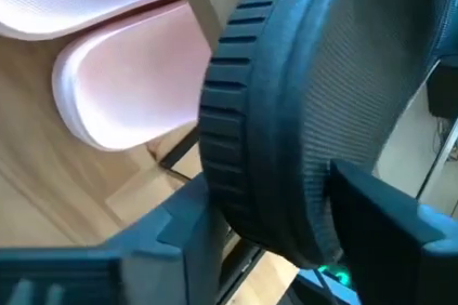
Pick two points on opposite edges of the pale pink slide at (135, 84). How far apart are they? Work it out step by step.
Actual size ≈ 8.7 cm
Edge pixels: (112, 25), (156, 135)
Size in pixels = √((156 − 112)² + (135 − 25)²) = 118 px
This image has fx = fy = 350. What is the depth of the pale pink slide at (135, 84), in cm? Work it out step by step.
Distance = focal length × actual size / size in pixels = 350 × 8.7 / 118 = 25.8 cm
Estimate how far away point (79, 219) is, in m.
0.241
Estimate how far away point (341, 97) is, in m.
0.116
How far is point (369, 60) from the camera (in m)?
0.138
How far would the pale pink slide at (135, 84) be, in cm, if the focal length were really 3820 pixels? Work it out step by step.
Distance = focal length × actual size / size in pixels = 3820 × 8.7 / 118 = 281.6 cm
